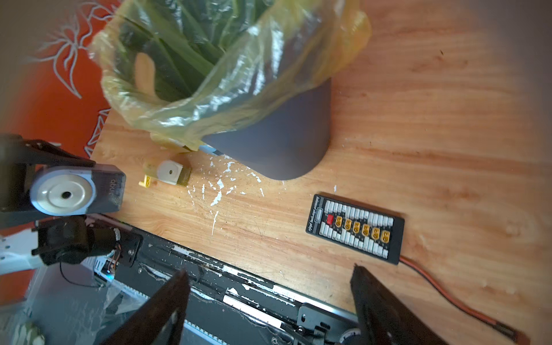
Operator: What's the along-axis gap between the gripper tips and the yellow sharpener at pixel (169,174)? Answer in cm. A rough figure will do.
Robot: About 32 centimeters
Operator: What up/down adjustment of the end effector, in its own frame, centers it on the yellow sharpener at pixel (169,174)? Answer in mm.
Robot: Down: 117 millimeters
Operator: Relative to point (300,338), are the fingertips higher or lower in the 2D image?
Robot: Higher
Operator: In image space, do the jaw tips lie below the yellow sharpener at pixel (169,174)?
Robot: Yes
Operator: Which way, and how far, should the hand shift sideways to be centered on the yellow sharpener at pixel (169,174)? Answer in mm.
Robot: Left: 228 millimeters
